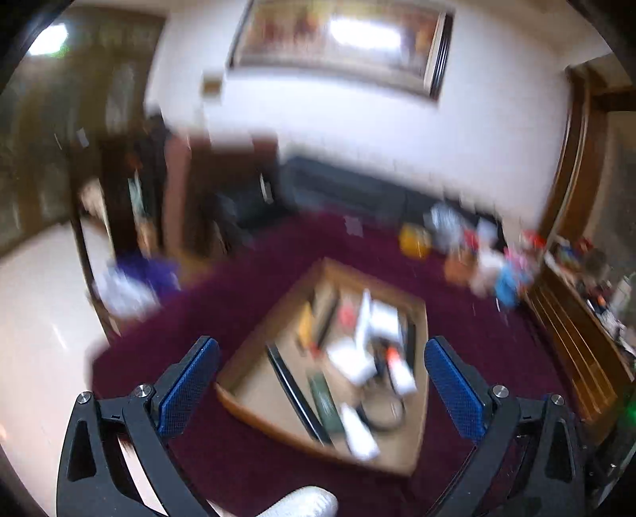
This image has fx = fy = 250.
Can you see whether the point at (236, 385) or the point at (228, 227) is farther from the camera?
point at (228, 227)
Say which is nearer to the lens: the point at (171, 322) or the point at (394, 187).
point at (171, 322)
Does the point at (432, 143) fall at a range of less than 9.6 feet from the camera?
yes
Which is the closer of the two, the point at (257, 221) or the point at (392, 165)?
point at (257, 221)
